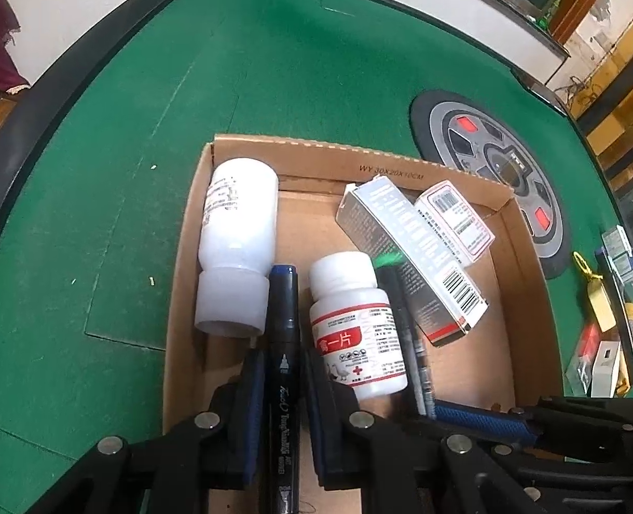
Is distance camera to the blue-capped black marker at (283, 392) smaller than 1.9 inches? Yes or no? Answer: No
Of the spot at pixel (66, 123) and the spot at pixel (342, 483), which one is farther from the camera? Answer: The spot at pixel (66, 123)
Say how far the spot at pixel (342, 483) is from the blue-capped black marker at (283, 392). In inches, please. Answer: 1.9 inches
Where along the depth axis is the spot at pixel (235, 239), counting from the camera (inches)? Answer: 4.7 inches
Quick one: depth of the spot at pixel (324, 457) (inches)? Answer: 2.7 inches
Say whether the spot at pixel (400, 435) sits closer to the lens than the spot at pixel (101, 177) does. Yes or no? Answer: Yes
